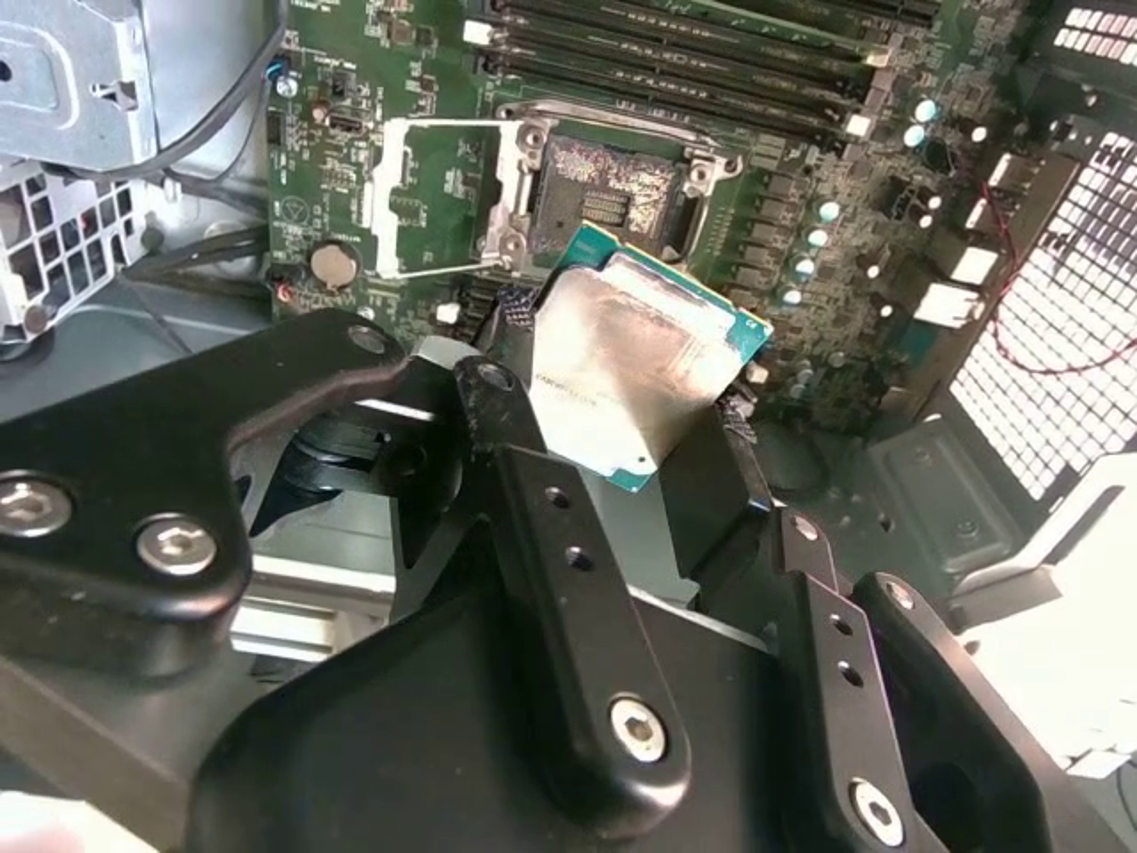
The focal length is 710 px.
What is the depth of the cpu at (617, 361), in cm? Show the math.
True size ≈ 4.0 cm
Edges: (533, 315), (701, 408)
Size in the image = sqrt((701 - 533)^2 + (408 - 315)^2) = 192 px
Depth = focal length * true size / size in the image = 710 * 4.0 / 192 = 14.8 cm
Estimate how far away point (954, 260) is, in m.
0.288
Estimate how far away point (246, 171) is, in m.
0.312
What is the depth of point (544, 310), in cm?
13.8
